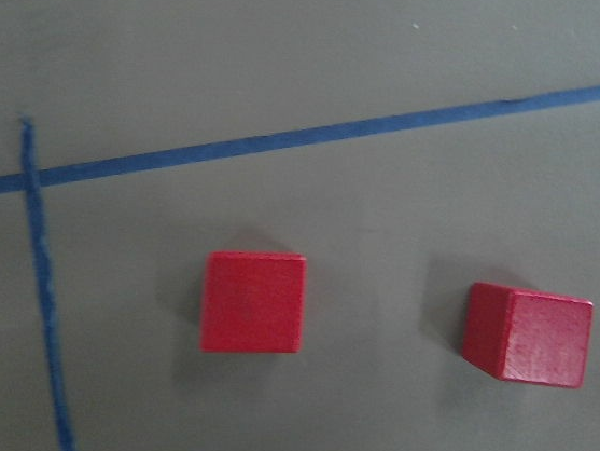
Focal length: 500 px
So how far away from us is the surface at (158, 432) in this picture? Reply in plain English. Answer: Roughly 11.1 inches from the viewpoint.
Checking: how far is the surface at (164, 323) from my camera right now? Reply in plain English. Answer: Looks like 11.2 inches.
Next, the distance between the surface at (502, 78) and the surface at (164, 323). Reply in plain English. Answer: I'd say 9.8 inches.
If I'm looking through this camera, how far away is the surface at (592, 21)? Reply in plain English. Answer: I'd say 12.2 inches.
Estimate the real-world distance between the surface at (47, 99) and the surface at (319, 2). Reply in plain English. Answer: 6.5 inches or so.
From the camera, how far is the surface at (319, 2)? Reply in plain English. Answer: Around 11.6 inches.
